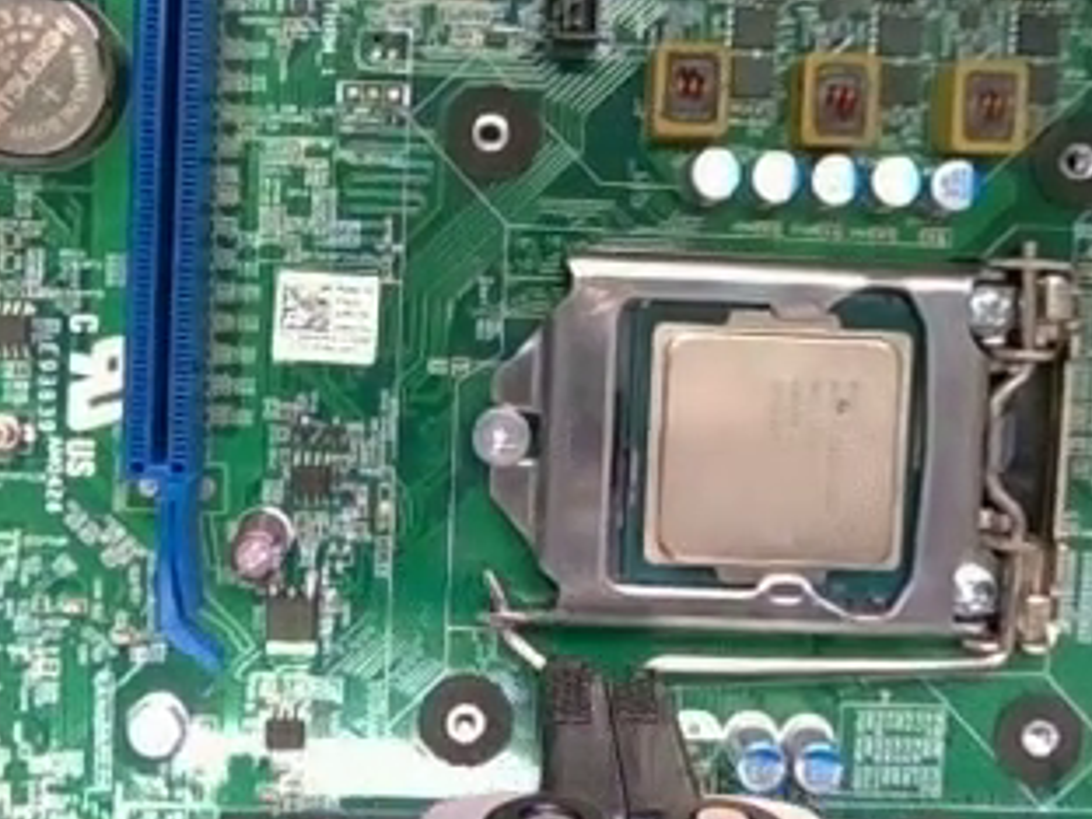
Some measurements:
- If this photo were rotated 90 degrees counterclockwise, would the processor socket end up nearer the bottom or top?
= top
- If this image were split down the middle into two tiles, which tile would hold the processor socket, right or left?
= right
